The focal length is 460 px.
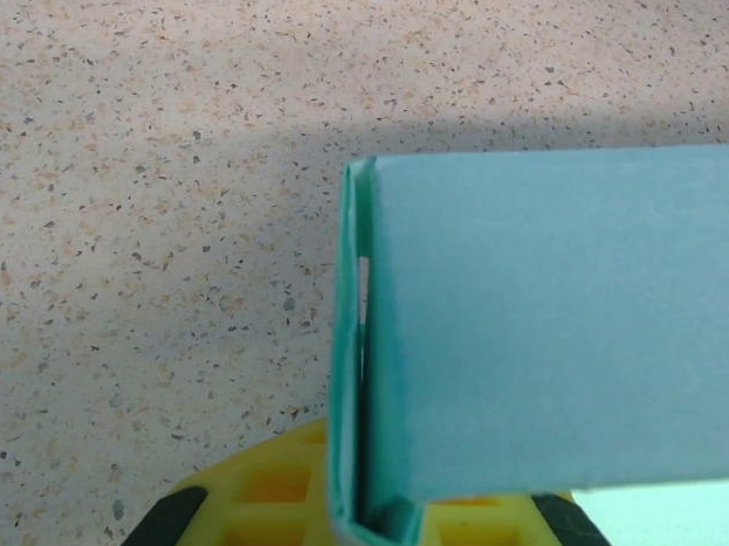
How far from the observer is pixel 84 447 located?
0.148 m

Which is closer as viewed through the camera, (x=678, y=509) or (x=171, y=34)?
(x=678, y=509)

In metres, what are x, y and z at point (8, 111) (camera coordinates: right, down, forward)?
(-0.147, -0.067, 0.186)

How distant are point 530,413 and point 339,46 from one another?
0.653ft

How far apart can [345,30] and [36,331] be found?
184mm

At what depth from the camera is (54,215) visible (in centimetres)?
17.3

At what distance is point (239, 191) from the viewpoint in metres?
0.184

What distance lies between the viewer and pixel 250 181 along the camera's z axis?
186mm

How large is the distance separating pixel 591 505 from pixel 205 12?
0.846 ft

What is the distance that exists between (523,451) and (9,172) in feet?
0.683

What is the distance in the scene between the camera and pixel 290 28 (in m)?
0.215

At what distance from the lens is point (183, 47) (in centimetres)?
20.5

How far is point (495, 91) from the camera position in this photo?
0.705 feet

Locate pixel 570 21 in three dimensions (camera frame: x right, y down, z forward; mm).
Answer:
(107, -131, 236)

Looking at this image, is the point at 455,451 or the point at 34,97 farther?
the point at 34,97

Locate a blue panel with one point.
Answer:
(549,332)

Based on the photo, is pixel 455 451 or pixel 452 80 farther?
pixel 452 80

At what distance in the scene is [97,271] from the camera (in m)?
0.167
